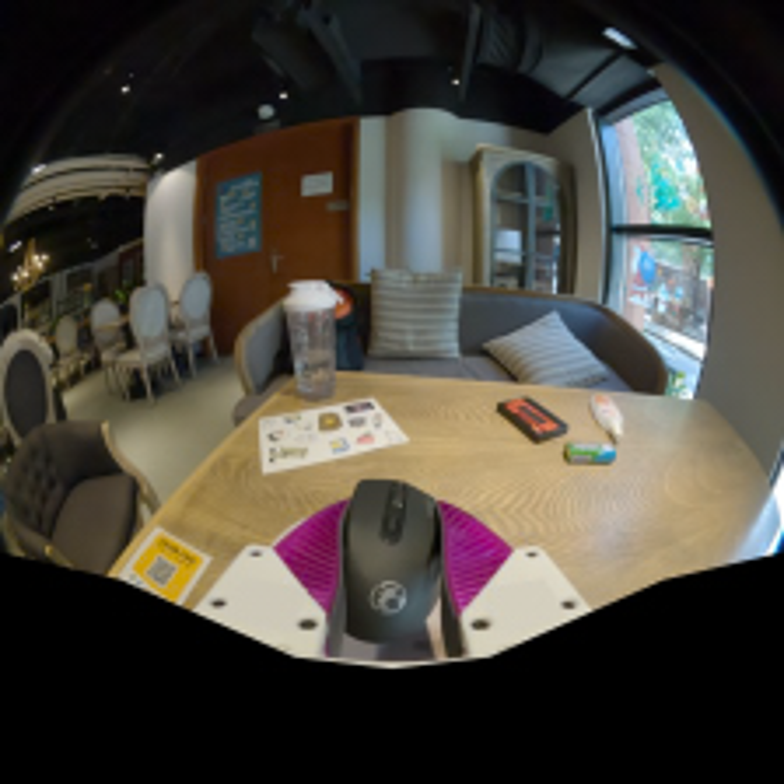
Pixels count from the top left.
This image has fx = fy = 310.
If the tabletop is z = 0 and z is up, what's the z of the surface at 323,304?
It's 18.6 cm up.
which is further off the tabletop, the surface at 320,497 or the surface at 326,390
The surface at 326,390 is higher.
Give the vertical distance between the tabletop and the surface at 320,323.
It's 15.4 cm up.
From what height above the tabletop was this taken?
It's 26.6 cm up.
